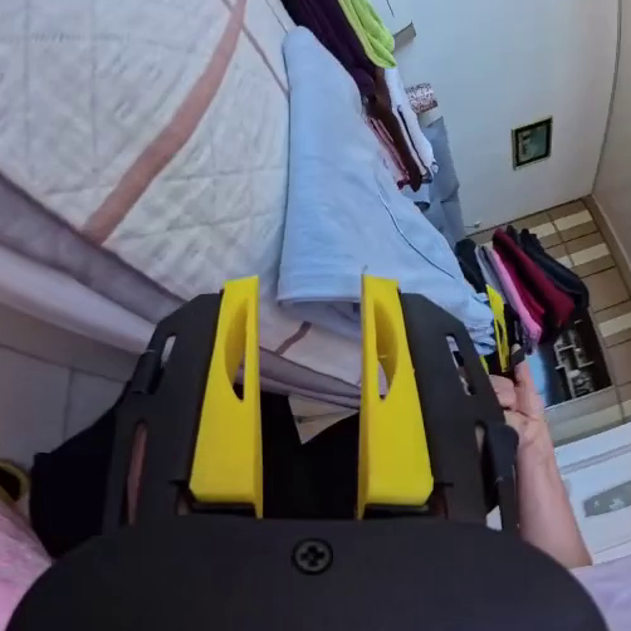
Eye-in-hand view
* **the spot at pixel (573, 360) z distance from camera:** 4359 mm
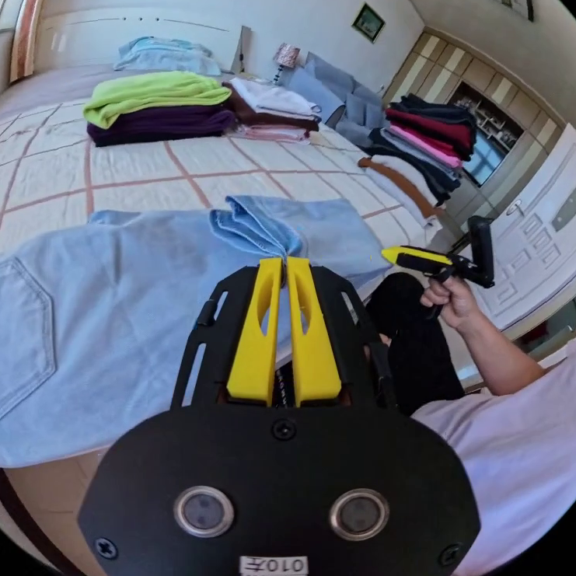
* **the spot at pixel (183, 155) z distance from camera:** 551 mm
